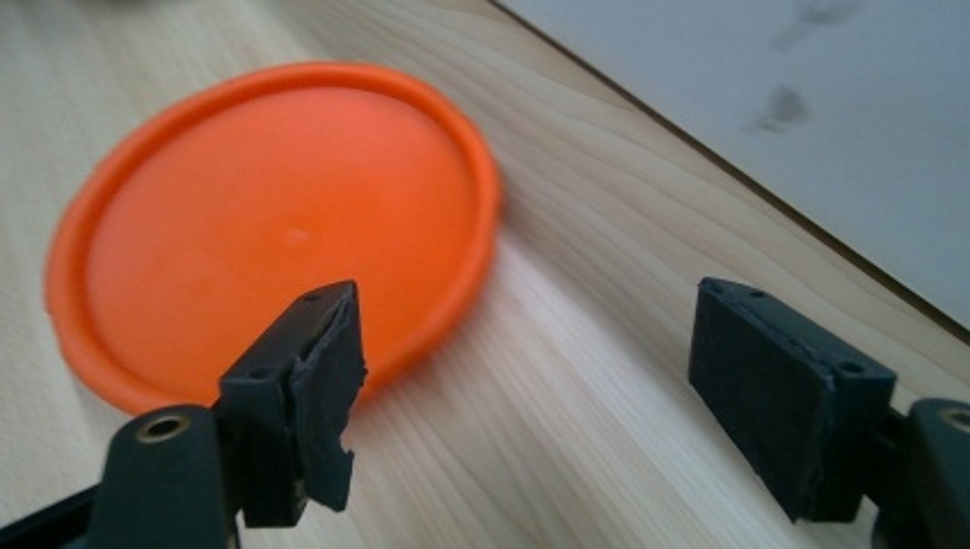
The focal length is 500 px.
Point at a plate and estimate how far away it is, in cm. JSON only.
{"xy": [280, 229], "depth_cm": 17.9}
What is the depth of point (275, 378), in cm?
6.3
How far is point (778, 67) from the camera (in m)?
0.151
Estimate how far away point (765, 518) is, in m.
0.131
